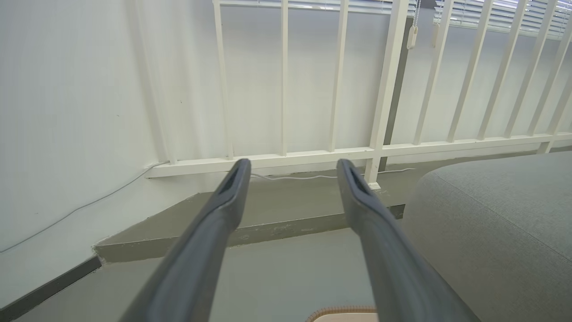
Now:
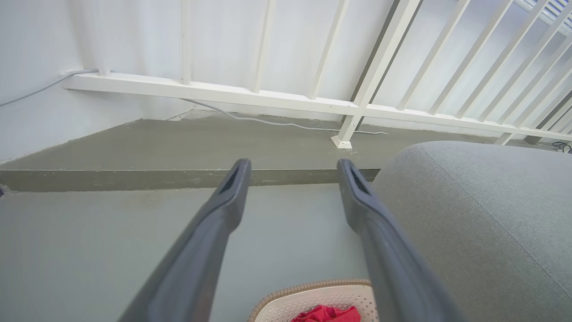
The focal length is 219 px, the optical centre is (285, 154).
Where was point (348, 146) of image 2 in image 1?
[376, 187]
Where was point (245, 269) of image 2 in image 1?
[296, 311]
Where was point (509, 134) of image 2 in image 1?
[547, 143]
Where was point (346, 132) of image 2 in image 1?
[370, 174]
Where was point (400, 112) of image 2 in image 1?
[417, 147]
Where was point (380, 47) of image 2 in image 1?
[378, 98]
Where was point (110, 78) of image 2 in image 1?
[177, 165]
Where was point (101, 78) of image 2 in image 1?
[171, 166]
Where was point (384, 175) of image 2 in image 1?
[409, 205]
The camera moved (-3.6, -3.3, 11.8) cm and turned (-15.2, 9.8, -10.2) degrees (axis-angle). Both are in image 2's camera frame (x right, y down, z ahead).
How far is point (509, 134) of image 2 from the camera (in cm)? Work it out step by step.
Same point in image 1: (547, 143)
Lens distortion: too large to triangulate
Depth by eye ≈ 118.2 cm
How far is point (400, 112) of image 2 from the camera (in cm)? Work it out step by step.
Same point in image 1: (417, 147)
Lens distortion: small
Corrected for the turn = (417, 147) rotated by (15.2, -9.8, 10.2) degrees = (378, 110)
Shift in x = 378 - 400 = -22 px
Pixels from centre = 378 - 285 = 93 px
Depth = (focal length · move right - pixels from centre · move ahead) / shift = (219 · (-3.6) - 93 · 11.8) / (-22) = (-788.4 - 1097.4) / (-22) = -1885.8 / (-22) = 85.7 cm
